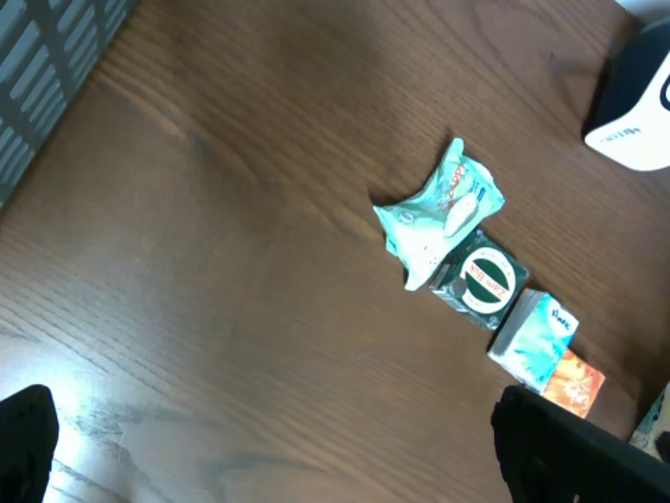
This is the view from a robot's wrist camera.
[request] Distance from the jaw tips to the round label at <486, 271> along the approach axis? In inches, please. Reply in plain English.
[reply] I'd say 10.5 inches.
[request] Could you estimate how far the teal packet at <430, 221> is from the fingertips of the gripper? In inches, please. Reply in plain English.
[reply] About 11.9 inches from the teal packet at <430, 221>.
[request] is the round label at <486, 271> left of the jaws
(yes/no)
[reply] No.
